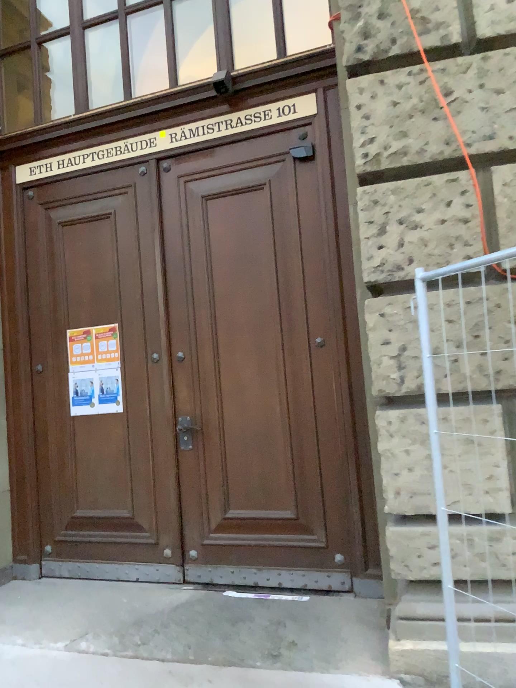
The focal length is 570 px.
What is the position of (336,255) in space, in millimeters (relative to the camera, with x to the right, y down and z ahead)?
(469, -482, 3389)

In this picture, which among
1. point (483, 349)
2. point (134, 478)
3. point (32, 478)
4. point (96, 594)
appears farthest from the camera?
point (32, 478)

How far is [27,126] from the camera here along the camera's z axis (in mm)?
4273

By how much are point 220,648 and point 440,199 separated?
231cm

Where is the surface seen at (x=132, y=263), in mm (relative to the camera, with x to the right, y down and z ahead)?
(-850, -497, 3881)

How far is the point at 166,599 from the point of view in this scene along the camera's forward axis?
336 cm

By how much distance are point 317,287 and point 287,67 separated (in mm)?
1352

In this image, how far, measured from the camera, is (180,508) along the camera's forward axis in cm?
369

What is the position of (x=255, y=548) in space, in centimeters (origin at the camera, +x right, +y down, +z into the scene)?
(-1, 130, 351)

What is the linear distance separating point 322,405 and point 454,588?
1264 mm

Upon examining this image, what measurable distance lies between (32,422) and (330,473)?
7.16 feet

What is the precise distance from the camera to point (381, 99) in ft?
8.46

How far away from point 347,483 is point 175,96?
267 cm

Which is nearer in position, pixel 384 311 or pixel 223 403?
pixel 384 311

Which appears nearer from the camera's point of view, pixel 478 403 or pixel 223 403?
pixel 478 403

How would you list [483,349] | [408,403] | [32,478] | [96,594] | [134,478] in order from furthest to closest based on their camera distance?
[32,478], [134,478], [96,594], [408,403], [483,349]

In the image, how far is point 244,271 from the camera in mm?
3600

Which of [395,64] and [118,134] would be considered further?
[118,134]

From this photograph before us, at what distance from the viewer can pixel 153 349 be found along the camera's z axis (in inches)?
149

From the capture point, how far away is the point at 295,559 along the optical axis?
11.2 feet

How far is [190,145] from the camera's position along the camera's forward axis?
148 inches

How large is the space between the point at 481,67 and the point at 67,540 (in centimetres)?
374

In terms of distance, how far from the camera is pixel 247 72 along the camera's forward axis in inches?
140
